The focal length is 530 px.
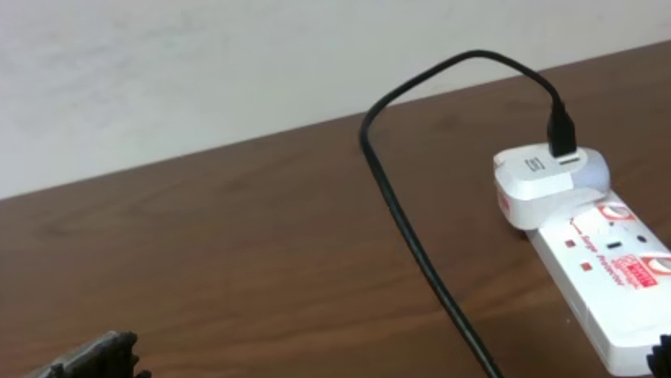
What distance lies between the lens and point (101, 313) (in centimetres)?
42.4

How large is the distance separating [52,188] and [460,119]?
0.491 meters

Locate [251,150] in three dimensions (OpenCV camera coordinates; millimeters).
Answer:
(-93, -44, 611)

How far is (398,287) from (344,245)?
70 millimetres

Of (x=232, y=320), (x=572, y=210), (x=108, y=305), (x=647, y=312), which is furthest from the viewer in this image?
(x=108, y=305)

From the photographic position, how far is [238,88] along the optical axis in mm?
606

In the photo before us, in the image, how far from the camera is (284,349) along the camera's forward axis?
13.18 inches

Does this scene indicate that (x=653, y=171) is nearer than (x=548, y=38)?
Yes

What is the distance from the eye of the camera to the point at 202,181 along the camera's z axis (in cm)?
57.7

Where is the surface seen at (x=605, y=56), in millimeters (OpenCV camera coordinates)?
(314, -155, 587)

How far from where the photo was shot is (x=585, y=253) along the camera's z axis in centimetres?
29.9

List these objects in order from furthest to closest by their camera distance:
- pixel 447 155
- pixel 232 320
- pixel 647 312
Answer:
pixel 447 155, pixel 232 320, pixel 647 312

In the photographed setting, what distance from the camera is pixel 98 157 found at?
0.642m

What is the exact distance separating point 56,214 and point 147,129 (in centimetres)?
13.3

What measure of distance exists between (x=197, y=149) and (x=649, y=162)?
1.569 ft

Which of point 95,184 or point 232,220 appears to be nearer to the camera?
point 232,220

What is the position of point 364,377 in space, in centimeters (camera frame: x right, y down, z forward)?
(1.7, 10.6, 29.9)

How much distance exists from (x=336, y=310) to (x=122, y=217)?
0.300m

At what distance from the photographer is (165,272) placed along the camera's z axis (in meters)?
0.448

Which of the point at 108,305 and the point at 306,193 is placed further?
the point at 306,193

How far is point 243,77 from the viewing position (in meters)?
0.599

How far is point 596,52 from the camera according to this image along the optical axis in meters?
0.595

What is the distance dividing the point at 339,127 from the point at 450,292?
305 mm
